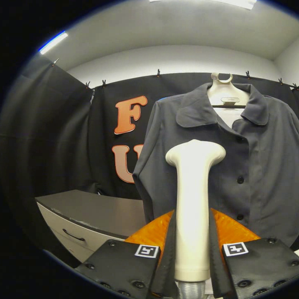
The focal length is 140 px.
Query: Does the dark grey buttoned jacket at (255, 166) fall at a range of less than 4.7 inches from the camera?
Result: nope
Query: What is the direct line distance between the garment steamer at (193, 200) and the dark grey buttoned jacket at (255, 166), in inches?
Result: 7.8 inches
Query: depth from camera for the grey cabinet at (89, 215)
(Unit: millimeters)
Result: 365 millimeters
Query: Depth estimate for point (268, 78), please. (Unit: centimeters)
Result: 82.2 centimeters
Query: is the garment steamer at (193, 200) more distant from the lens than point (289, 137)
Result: nope
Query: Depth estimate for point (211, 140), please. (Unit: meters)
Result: 0.255 meters
